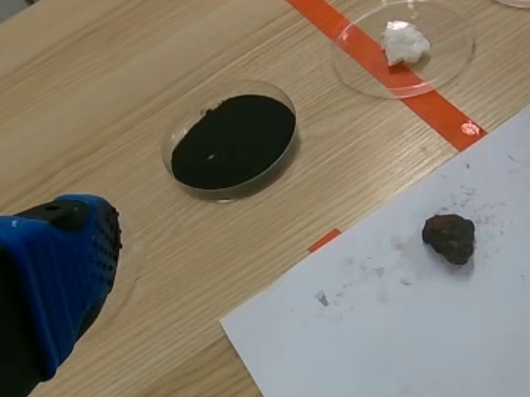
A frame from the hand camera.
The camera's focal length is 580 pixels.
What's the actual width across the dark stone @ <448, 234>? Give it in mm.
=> roughly 24 mm
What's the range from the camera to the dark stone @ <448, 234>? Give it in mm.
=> It's about 280 mm away.
